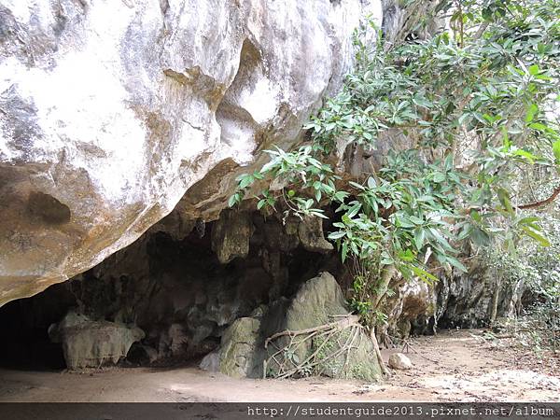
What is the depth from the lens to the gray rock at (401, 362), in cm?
744.1
